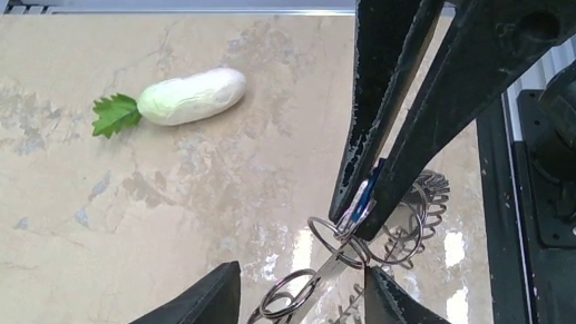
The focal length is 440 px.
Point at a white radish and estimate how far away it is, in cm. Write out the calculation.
Pixel: (173, 102)
Edge pixels: (139, 110), (245, 85)
Size in pixels = √((245 − 139)² + (110 − 85)²) = 109 px
True size ≈ 12.7 cm
Depth = focal length × true size ÷ size in pixels = 440 × 12.7 ÷ 109 = 51.3 cm
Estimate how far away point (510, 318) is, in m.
0.421
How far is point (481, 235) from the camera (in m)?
0.459
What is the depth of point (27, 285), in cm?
46.2
